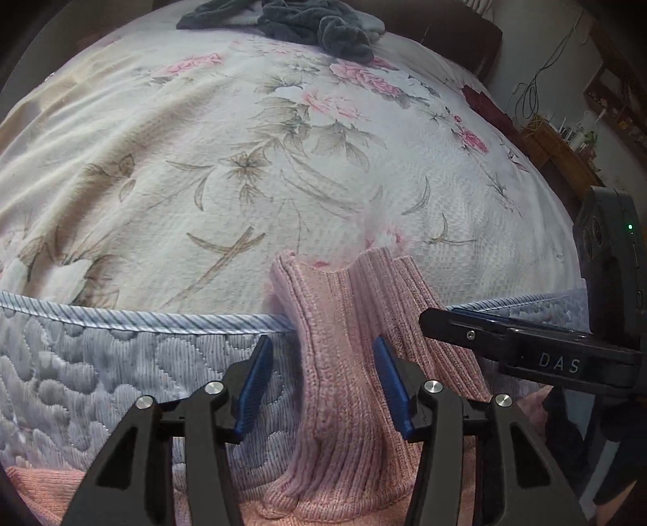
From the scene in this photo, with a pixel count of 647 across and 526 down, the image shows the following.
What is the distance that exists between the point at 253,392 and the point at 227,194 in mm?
133

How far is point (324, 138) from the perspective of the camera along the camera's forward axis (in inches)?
8.86

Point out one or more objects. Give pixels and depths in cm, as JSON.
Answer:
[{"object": "floral blanket", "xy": [201, 161], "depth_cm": 16.4}, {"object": "dark red cloth", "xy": [481, 101], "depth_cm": 63.4}, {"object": "pink ribbed knit garment", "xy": [344, 364], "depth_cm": 10.4}]

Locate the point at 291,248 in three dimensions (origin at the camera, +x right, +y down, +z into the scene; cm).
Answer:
(-2.0, -1.8, 15.9)

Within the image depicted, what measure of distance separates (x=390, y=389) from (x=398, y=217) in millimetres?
158

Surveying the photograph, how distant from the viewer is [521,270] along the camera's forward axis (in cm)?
23.4

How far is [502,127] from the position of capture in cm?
62.4

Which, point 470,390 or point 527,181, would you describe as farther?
point 527,181

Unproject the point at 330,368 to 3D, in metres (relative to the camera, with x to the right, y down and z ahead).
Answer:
(0.003, 0.038, 0.097)

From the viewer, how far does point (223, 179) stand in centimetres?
16.4

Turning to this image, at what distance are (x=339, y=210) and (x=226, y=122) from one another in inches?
5.55

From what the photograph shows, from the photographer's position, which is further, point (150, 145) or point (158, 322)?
point (150, 145)

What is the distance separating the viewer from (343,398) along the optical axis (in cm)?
9.4

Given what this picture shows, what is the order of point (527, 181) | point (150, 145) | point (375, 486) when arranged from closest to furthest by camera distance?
1. point (375, 486)
2. point (150, 145)
3. point (527, 181)

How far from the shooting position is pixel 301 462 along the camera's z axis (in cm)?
8.6

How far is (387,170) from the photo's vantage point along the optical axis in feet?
0.769

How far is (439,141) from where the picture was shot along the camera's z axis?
12.34 inches

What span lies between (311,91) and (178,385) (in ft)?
1.151
